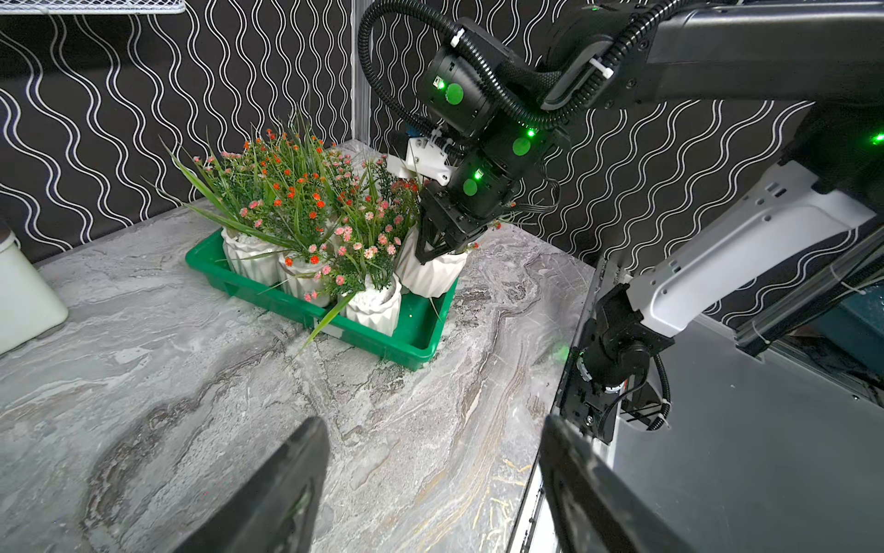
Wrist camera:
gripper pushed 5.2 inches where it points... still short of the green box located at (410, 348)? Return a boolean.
true
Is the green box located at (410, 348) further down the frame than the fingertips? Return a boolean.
false
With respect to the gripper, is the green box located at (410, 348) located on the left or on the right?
left
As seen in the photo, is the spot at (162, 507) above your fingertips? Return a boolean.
false
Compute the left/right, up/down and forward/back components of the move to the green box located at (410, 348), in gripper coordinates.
left by 1.3 inches; down by 7.3 inches; forward by 9.7 inches
